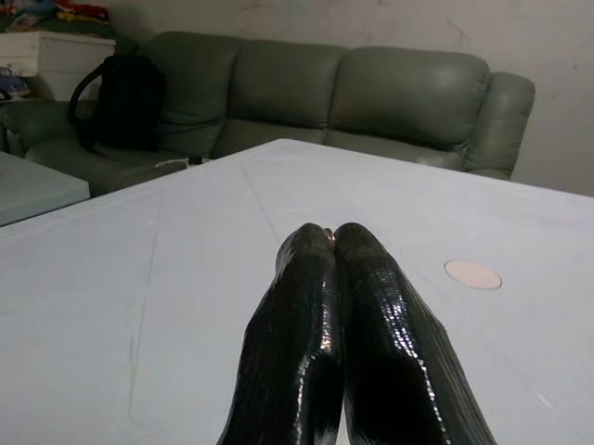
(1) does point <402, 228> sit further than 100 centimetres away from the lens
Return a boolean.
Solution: false
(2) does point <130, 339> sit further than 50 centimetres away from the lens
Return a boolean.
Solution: false
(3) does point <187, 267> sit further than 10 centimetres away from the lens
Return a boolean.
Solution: true
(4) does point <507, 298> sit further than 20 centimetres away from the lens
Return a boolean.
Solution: true
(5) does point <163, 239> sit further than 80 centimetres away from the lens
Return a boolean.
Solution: false
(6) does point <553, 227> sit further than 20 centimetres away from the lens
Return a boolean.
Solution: true
